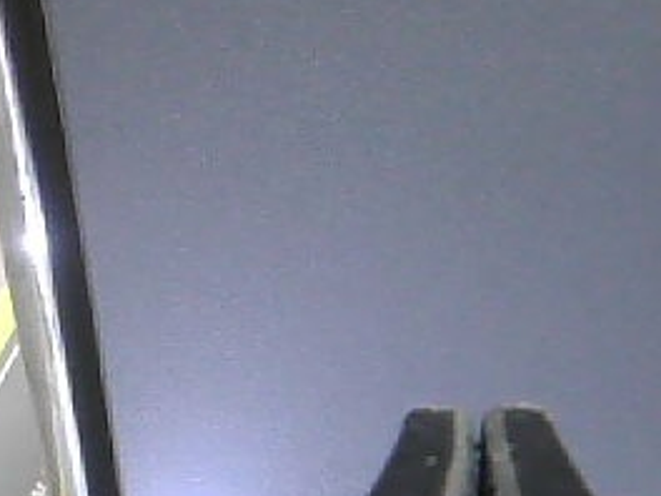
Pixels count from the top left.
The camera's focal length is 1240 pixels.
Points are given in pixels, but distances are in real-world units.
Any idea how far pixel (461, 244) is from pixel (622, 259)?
approx 70 mm
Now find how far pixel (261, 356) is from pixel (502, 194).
135 mm or so.
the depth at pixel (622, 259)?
Pixel (622, 259) sits about 526 mm away.
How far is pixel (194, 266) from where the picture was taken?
Close to 544 mm.
